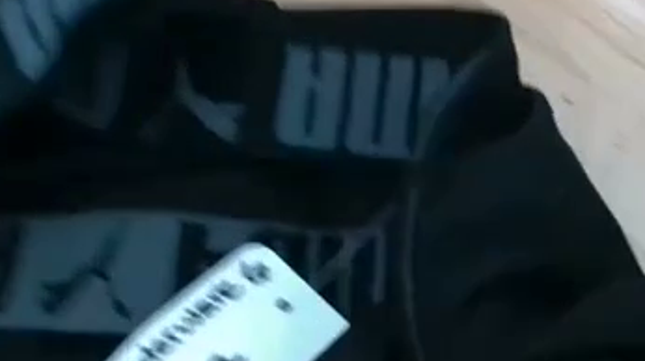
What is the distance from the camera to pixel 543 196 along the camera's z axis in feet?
0.362

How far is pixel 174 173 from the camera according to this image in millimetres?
160

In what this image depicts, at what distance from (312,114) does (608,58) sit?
0.081 meters

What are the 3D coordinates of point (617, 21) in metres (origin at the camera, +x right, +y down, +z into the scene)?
(0.081, -0.044, 0.160)

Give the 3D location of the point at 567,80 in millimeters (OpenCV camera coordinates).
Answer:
(66, -27, 158)

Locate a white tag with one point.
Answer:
(217, 348)

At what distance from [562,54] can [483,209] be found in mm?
78

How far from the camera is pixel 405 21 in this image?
0.511ft

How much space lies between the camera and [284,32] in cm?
16.1

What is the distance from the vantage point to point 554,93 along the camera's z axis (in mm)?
158

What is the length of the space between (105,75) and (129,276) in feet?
0.167

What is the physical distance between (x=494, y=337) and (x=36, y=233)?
11.8 centimetres

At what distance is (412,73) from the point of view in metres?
0.148

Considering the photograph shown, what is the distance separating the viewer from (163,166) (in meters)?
0.161

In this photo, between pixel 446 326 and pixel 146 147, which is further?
pixel 146 147

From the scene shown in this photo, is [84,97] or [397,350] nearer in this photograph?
[397,350]

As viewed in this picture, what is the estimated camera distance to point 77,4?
151 mm
